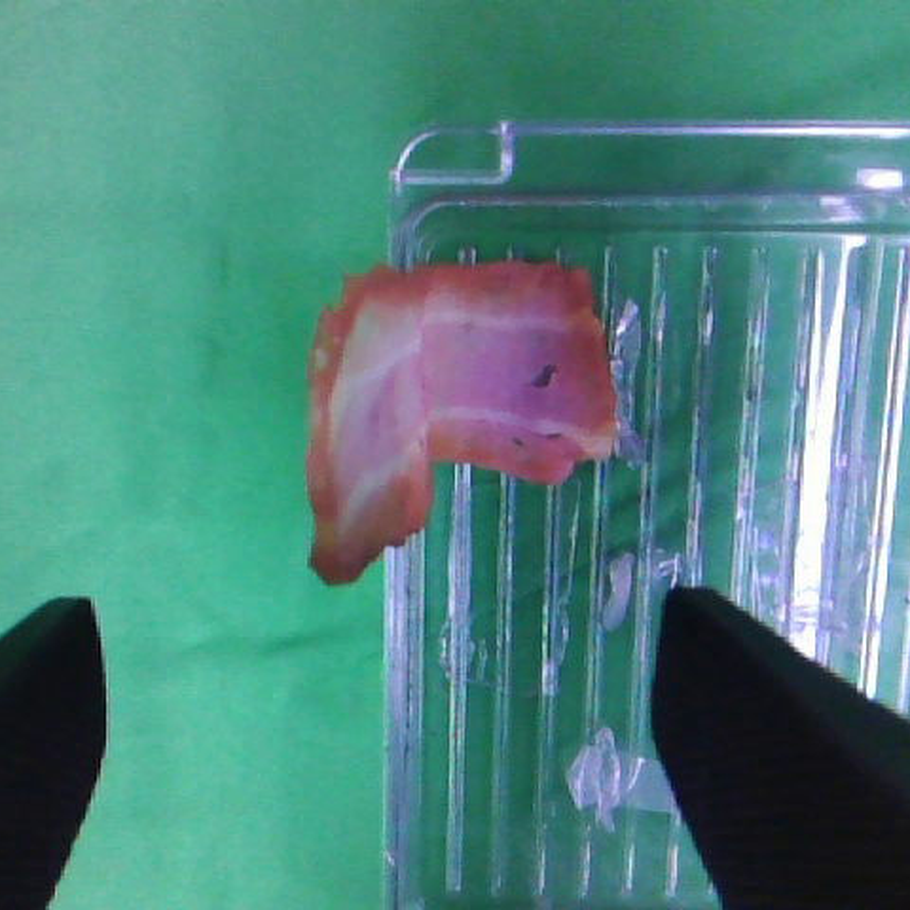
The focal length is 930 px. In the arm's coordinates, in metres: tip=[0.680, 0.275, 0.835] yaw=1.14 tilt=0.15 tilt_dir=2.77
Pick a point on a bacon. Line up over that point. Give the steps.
Bacon: pixel (474, 364)
Where the gripper would land: (371, 454)
Offset right in the picture: about 0.023 m
Offset up in the picture: about 0.023 m
Picture right, in the arm's axes = (cos(yaw), sin(yaw)) = (cos(1.14), sin(1.14)) = (0.418, 0.909)
Picture up, in the arm's axes = (-sin(yaw), cos(yaw)) = (-0.909, 0.418)
Move = offset right * picture right + offset up * picture up = 0.023 * (0.418, 0.909) + 0.023 * (-0.909, 0.418) = (-0.011, 0.031) m
Target = tip + move = (0.680, 0.275) + (-0.011, 0.031) = (0.669, 0.306) m
Distance to move = sqrt((-0.011)^2 + 0.031^2) = 0.033 m
Lined up to begin with (within 0.02 m)? 0.033 >= 0.02, so no
